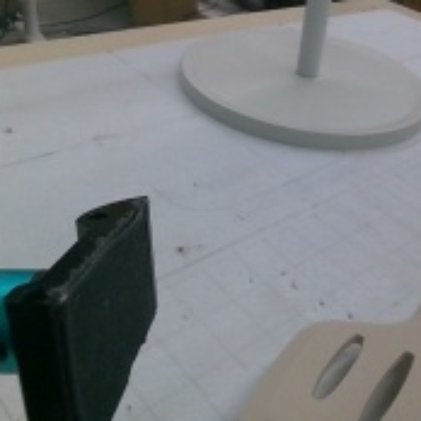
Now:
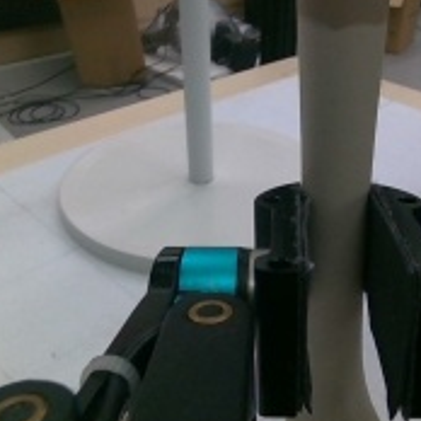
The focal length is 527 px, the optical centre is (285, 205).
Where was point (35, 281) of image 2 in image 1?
[169, 131]
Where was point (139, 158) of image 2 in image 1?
[248, 51]
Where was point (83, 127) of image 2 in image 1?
[187, 25]
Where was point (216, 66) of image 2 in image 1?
hidden
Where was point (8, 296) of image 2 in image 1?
[148, 138]
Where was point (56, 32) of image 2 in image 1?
out of view
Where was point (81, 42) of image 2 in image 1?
out of view
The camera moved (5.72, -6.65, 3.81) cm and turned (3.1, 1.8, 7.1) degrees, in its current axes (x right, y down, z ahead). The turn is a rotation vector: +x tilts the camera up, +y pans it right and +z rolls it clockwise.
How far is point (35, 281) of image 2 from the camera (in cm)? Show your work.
In image 1: (169, 131)
Lens distortion: small
Without the rotation = (169, 131) rotated by (-3.1, -1.8, -7.1) degrees = (146, 175)
Shift in x = 146 - 35 = 111 px
Pixels from centre = 146 - 285 = -139 px
Depth = (focal length * move right - pixels from centre * move ahead) / shift = (527 * 5.72 - (-139) * 3.81) / 111 = (3014.44 - (-529.59)) / 111 = 3544.03 / 111 = 31.9 cm
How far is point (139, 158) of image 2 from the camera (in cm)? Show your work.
In image 1: (248, 51)
Lens distortion: small
Without the rotation = (248, 51) rotated by (-3.1, -1.8, -7.1) degrees = (215, 88)
Shift in x = 215 - 139 = 76 px
Pixels from centre = 215 - 285 = -70 px
Depth = (focal length * move right - pixels from centre * move ahead) / shift = (527 * 5.72 - (-70) * 3.81) / 76 = (3014.44 - (-266.7)) / 76 = 3281.14 / 76 = 43.2 cm
